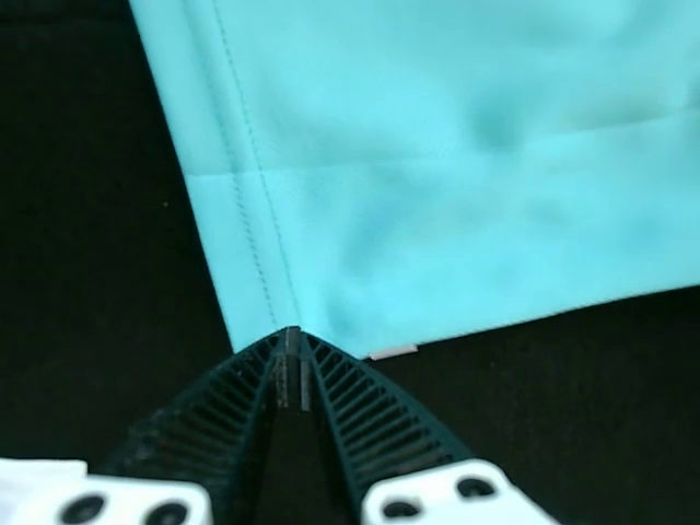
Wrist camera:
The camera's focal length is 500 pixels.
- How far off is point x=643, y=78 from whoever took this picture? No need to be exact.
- Looks like 17 centimetres.
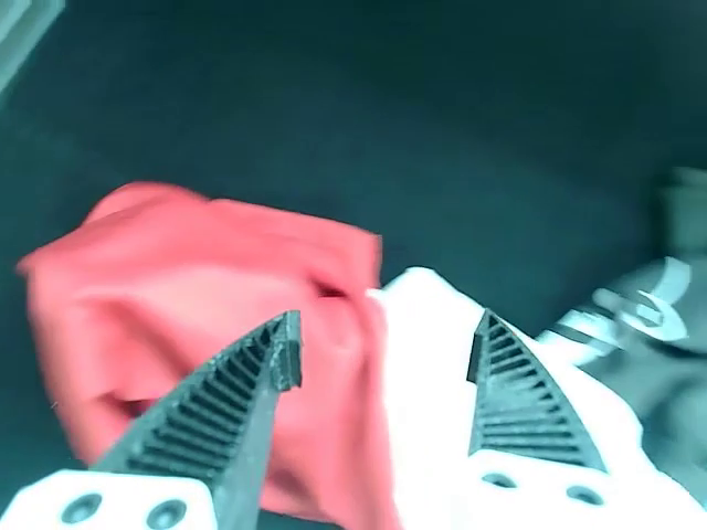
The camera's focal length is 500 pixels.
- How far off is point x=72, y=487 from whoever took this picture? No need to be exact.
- Looks like 7 centimetres.
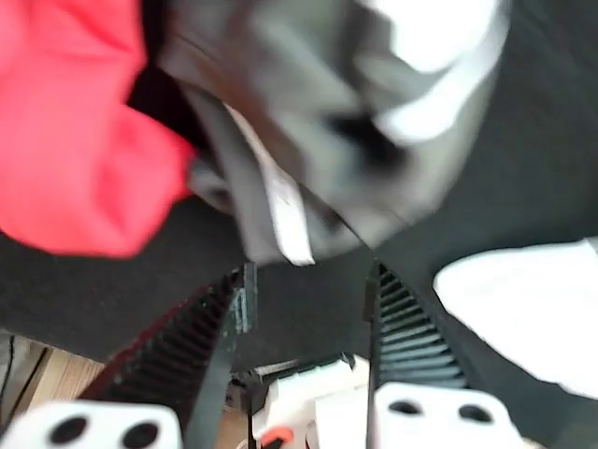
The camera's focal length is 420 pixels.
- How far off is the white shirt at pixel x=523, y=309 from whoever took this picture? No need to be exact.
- Looks like 29 centimetres.
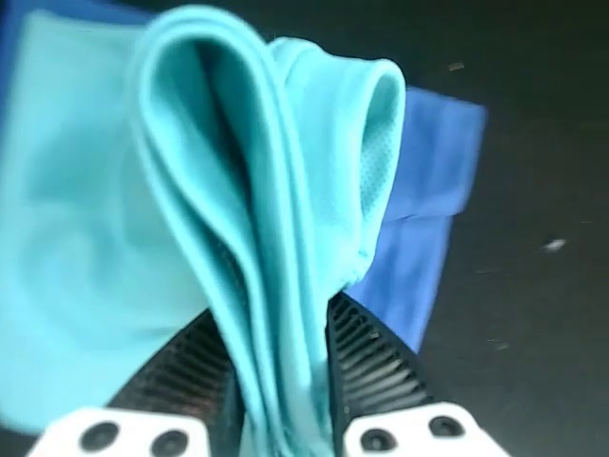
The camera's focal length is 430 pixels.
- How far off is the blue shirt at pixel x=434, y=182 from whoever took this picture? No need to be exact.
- Looks like 22 centimetres.
